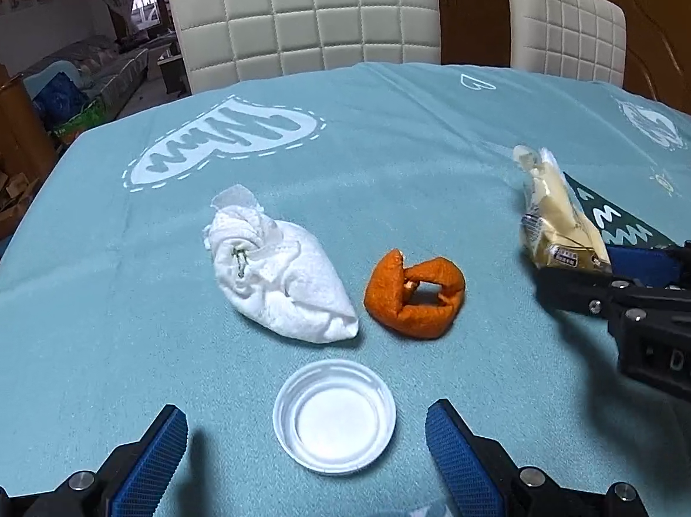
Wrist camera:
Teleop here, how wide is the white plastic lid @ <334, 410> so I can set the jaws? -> 4.1 centimetres
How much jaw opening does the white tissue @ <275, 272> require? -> 4.3 centimetres
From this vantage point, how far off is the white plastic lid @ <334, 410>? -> 12.2 centimetres
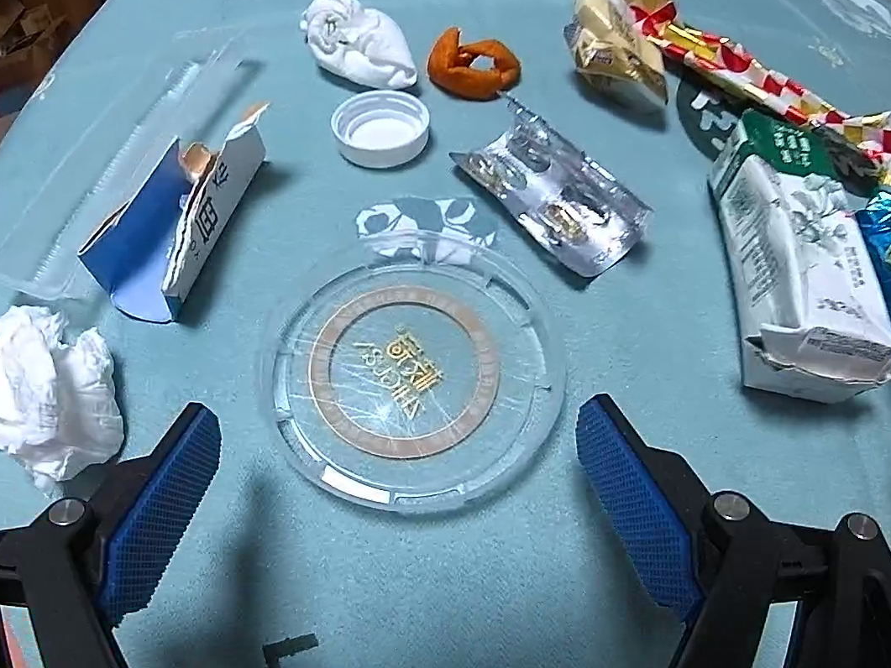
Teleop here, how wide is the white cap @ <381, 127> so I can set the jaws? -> 4.1 centimetres
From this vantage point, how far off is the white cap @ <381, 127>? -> 21.4 centimetres
